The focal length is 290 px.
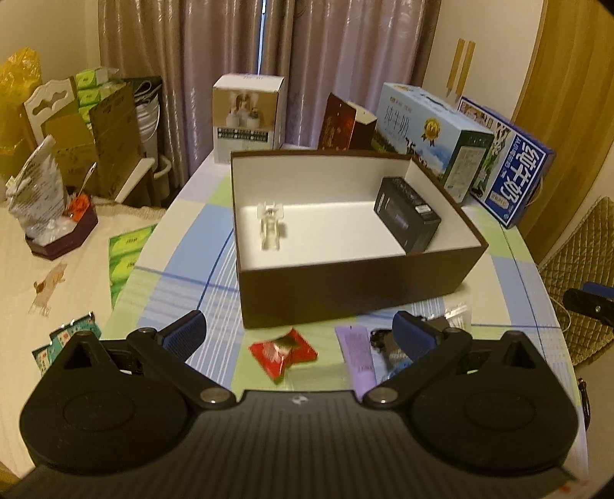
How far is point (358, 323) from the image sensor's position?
37.5 centimetres

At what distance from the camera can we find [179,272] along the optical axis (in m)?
0.390

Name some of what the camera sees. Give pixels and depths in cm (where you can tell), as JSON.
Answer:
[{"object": "brown open box", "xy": [345, 283], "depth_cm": 31.2}, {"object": "black carton", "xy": [407, 215], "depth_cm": 44.6}, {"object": "purple tube", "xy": [358, 354], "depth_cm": 32.1}, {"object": "quilted chair", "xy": [576, 276]}, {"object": "red packet", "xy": [284, 352], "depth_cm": 30.4}]

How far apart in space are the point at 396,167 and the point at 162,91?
124.4 cm

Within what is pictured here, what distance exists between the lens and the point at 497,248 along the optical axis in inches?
20.33

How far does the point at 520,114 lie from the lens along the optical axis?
0.509 m

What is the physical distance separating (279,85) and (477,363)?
0.544 meters

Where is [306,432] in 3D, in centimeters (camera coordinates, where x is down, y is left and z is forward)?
(3.8, -0.1, 4.9)

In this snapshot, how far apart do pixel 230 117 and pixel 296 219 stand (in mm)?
235

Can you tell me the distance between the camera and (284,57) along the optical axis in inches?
40.39

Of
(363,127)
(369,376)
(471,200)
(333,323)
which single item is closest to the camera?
(369,376)

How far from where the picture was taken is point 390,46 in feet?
3.304

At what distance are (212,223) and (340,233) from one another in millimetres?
218

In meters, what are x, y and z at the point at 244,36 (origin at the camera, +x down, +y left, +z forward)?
(-0.888, 0.239, 0.964)

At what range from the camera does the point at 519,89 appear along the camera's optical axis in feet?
1.585

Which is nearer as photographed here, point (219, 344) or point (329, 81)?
point (219, 344)

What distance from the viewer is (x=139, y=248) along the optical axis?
0.618 m

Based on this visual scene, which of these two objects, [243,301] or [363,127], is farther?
[363,127]
